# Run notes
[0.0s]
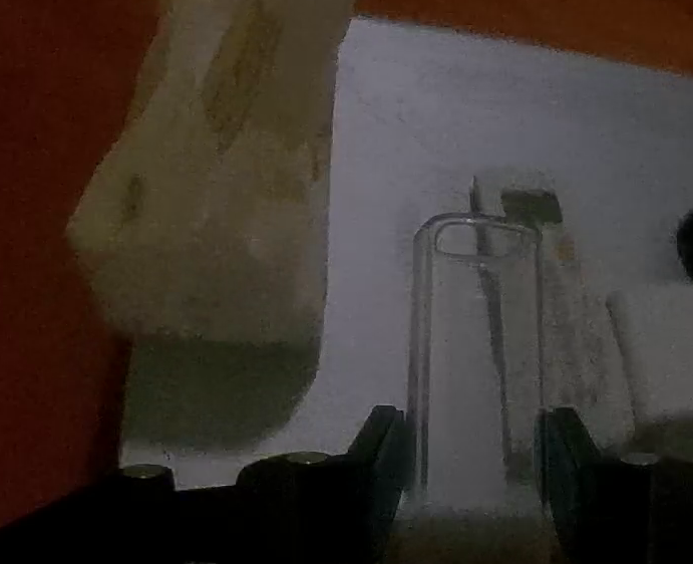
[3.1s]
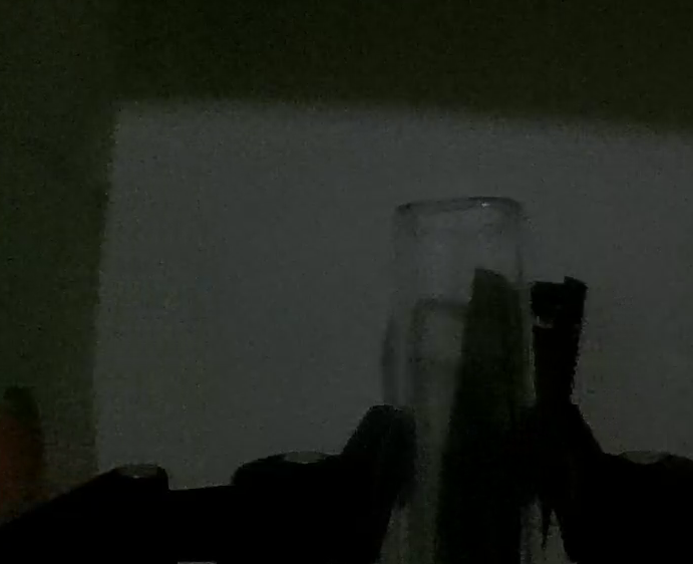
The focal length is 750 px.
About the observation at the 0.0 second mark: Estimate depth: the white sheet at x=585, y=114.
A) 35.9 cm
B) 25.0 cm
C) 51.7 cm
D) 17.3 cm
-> A
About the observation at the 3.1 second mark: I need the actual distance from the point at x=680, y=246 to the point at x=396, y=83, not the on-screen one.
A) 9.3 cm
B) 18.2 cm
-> A
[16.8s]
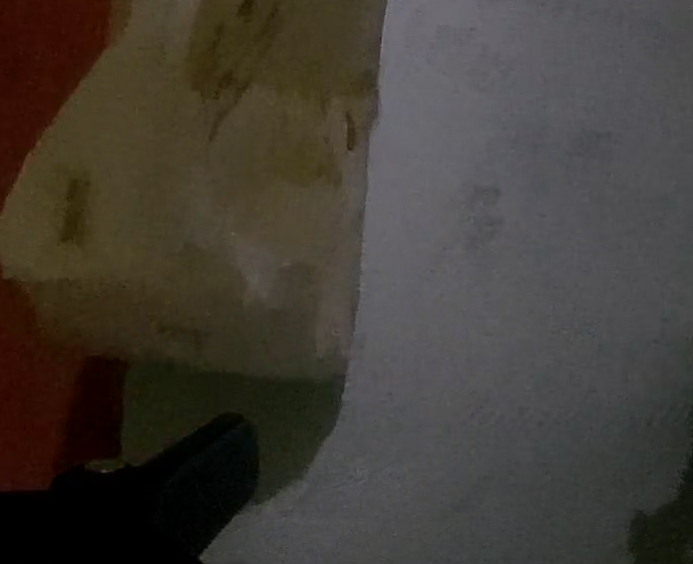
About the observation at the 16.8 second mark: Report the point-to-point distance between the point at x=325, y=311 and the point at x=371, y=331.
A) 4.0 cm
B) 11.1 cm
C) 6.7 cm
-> A
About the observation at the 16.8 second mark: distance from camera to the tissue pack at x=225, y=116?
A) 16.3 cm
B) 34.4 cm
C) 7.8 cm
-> A
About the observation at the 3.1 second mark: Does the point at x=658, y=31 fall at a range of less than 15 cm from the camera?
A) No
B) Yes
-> A
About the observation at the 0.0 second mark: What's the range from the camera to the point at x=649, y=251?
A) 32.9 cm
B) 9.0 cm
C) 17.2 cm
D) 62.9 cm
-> A
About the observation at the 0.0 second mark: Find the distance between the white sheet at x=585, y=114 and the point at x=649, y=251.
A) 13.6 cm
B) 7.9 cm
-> B
